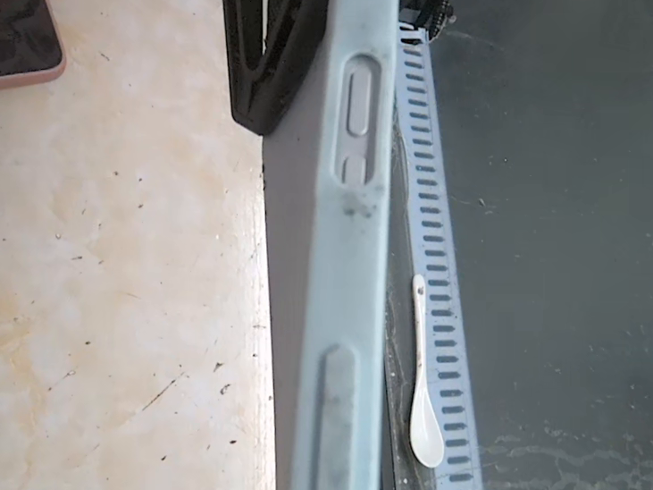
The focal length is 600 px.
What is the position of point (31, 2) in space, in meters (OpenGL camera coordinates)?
(-0.194, 0.148, -0.389)

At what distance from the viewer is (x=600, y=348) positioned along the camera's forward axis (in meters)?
0.50

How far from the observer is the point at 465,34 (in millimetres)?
541

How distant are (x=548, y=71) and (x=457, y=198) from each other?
0.566 feet

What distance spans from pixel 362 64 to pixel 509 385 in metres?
0.42

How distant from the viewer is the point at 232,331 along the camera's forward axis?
0.39 metres

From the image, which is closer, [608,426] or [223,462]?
[223,462]

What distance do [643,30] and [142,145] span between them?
20.65 inches

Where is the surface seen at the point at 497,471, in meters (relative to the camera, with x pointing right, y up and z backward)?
(0.121, -0.151, -0.429)

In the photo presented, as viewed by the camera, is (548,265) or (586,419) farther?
(548,265)

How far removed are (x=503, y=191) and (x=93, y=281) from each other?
0.33m

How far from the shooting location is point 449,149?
49.7 centimetres

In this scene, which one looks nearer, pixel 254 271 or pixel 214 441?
pixel 214 441

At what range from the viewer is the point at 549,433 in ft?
1.49

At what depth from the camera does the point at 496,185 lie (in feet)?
1.66

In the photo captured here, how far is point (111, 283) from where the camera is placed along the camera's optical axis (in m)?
0.37

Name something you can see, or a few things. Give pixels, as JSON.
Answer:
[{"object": "case", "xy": [342, 315]}]

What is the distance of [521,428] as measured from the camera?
1.466 feet
